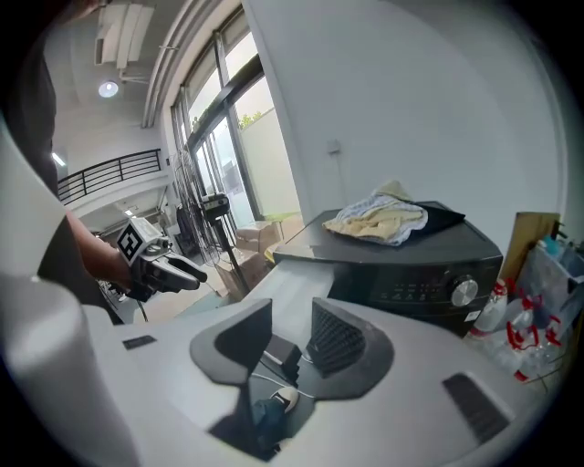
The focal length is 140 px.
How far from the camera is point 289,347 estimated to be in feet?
0.635

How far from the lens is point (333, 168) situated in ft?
2.986

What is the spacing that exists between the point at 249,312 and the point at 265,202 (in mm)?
1892

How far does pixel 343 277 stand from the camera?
302 millimetres

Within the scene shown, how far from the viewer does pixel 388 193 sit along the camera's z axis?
1.555 ft

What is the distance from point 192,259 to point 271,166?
322.3cm

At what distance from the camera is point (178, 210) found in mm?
2652

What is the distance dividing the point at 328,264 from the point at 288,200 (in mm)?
1378

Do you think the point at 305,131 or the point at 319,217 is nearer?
the point at 319,217

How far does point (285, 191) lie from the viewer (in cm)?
159.8

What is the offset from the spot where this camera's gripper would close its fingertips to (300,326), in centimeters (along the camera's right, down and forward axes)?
(2.3, 12.5, 12.3)

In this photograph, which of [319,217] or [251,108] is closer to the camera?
[319,217]

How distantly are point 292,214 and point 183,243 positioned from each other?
335.4 centimetres

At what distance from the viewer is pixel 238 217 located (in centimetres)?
238.6

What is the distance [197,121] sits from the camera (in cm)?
185.3

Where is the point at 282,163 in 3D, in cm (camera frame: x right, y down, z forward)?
(-11.0, -77.2, 145.9)

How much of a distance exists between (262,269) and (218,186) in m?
1.848

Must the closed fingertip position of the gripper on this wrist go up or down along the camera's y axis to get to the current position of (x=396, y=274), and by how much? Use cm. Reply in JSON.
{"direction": "down", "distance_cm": 3.1}

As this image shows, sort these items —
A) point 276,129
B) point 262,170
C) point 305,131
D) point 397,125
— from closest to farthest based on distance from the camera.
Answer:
point 397,125 → point 305,131 → point 276,129 → point 262,170

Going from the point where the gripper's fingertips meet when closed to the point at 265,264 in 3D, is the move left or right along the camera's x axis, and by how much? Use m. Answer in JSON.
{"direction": "left", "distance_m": 0.289}

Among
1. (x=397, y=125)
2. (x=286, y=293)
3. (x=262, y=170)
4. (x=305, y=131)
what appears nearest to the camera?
(x=286, y=293)

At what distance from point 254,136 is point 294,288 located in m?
1.897

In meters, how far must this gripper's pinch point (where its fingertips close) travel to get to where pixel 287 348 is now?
0.167

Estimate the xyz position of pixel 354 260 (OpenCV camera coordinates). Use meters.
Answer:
(0.136, 0.062, 0.283)

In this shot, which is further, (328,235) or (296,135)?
(296,135)

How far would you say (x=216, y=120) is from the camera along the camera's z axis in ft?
5.639

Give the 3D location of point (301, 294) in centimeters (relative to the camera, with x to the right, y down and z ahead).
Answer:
(2.1, 14.0, 29.5)
